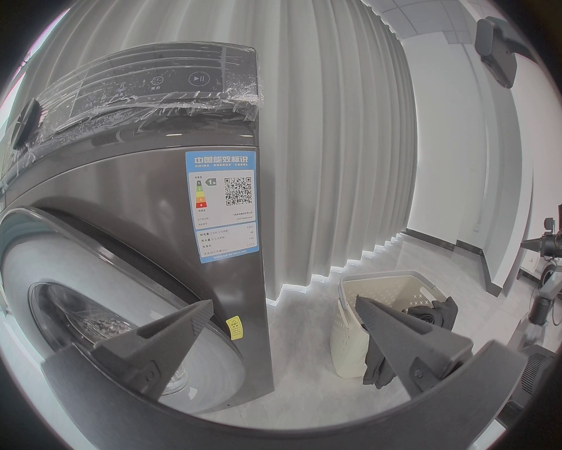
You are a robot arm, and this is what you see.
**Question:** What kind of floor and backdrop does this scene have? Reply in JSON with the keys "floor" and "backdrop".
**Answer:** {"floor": "light grey, smooth", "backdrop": "pleated grey curtain and pale walls"}

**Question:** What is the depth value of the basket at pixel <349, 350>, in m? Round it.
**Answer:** ~0.35 metres.

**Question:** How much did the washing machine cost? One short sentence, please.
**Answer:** I can't tell the washing machine's price from this photo.

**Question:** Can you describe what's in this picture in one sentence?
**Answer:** A wide-angle view past two dark gripper fingers shows a dark grey front-loading washing machine with an energy label, next to a pale laundry basket with dark fabric hanging over its side, in front of a grey curtain.

